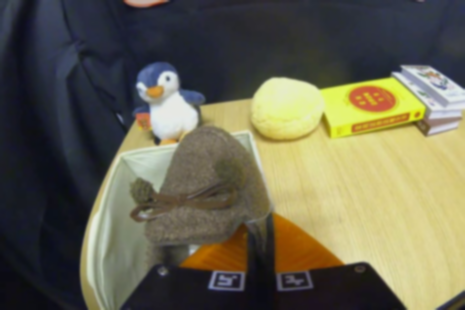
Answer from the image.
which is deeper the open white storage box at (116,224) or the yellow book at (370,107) the yellow book
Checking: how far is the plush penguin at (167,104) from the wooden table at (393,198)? about 20.2in
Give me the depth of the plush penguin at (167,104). about 17.4in
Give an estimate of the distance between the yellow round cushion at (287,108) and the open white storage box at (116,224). about 14.5in
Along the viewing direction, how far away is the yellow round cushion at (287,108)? about 16.4in
